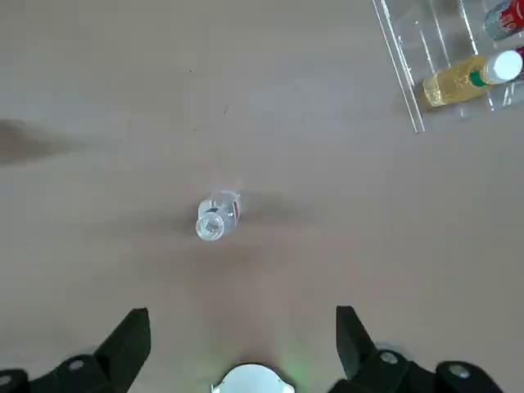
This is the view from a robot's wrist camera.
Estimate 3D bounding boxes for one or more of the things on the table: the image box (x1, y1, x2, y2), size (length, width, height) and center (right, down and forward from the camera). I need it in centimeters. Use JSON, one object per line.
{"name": "clear plastic bottle", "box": [196, 191, 241, 242], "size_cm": [6.0, 5.3, 19.3], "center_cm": [-6.7, 2.4, 55.4]}

